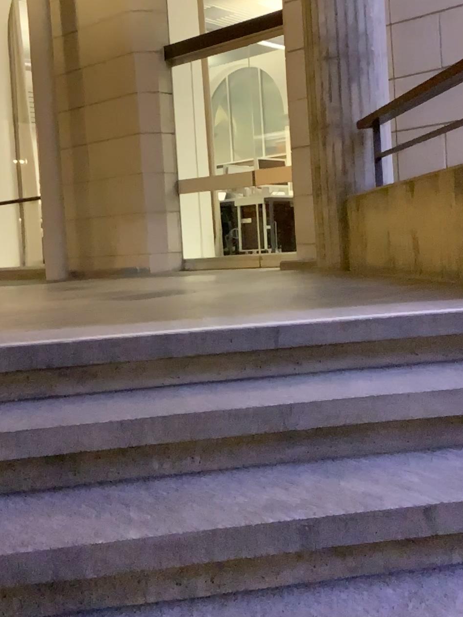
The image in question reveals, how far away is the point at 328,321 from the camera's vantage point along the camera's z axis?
2.25 metres

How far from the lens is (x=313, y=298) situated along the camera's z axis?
2.72m

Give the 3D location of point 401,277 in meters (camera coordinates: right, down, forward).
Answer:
(0.84, -0.16, 3.84)

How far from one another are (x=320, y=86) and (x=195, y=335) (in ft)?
10.2

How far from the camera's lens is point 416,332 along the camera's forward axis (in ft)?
7.51

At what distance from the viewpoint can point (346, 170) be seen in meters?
4.85

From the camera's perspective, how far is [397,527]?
5.31 ft

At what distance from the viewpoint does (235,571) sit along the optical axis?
1615 millimetres

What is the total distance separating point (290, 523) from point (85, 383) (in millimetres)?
762

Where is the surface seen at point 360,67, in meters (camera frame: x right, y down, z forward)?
(0.82, -1.52, 4.83)

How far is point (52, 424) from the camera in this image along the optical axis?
1.86 m

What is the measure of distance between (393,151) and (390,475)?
9.73 ft

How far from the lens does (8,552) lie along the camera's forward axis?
4.99 feet

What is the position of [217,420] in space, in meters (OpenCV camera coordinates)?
(-0.03, 0.26, 1.89)

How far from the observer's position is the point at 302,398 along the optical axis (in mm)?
1920
